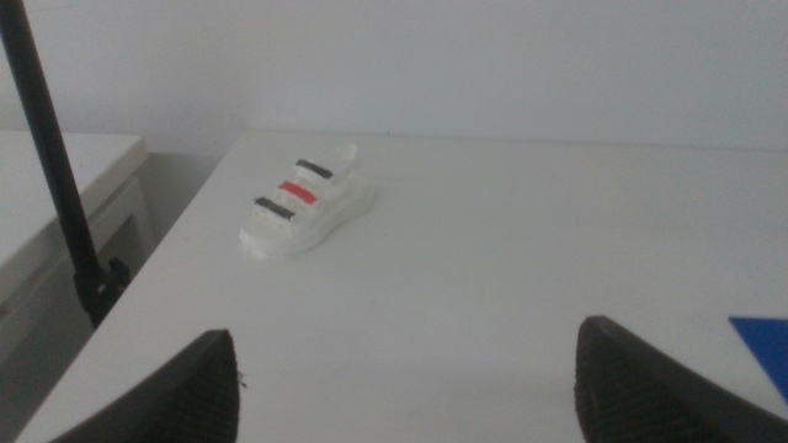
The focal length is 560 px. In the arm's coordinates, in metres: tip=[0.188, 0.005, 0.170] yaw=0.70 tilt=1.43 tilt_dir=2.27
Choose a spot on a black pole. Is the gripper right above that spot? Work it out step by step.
Black pole: pixel (56, 185)
Spot straight below the gripper: below the picture
Offset right in the picture ~ -0.261 m
Offset up in the picture ~ 0.305 m
Picture right, in the arm's axes = (cos(yaw), sin(yaw)) = (cos(0.70), sin(0.70)) = (0.765, 0.644)
Picture up, in the arm's axes = (-sin(yaw), cos(yaw)) = (-0.644, 0.765)
Move = offset right * picture right + offset up * picture up = -0.261 * (0.765, 0.644) + 0.305 * (-0.644, 0.765) = (-0.396, 0.065) m
Target = tip + move = (0.188, 0.005) + (-0.396, 0.065) = (-0.208, 0.070) m
Distance to move = sqrt((-0.396)**2 + 0.065**2) = 0.401 m
Lined up (within 0.02 m)? 0.401 >= 0.02, so no
